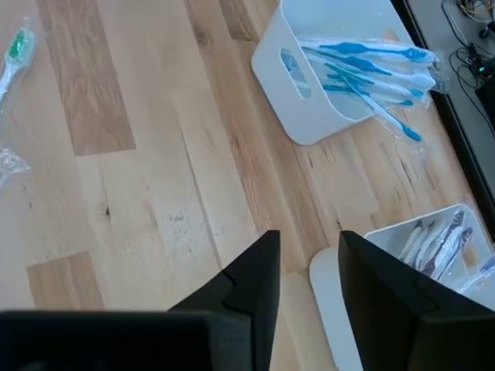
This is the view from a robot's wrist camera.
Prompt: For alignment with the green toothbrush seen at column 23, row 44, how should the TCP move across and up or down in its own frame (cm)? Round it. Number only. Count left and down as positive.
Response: (+21, -7)

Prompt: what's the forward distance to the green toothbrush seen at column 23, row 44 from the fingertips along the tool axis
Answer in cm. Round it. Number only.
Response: 19

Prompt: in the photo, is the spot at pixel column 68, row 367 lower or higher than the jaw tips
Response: lower

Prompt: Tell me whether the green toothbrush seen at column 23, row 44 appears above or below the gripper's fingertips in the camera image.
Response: above

